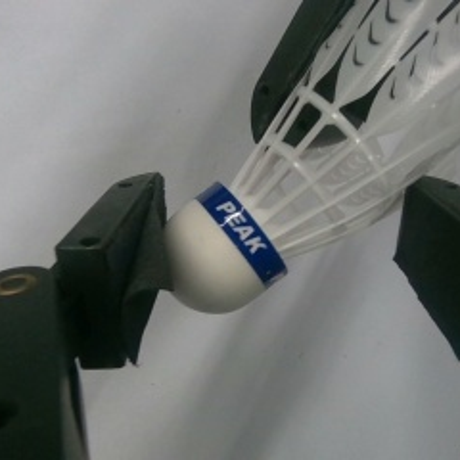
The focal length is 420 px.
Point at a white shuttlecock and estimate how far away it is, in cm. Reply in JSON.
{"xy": [441, 60], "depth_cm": 7.8}
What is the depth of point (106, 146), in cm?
16.7
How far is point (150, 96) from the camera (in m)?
0.173
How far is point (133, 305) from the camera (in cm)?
7.8
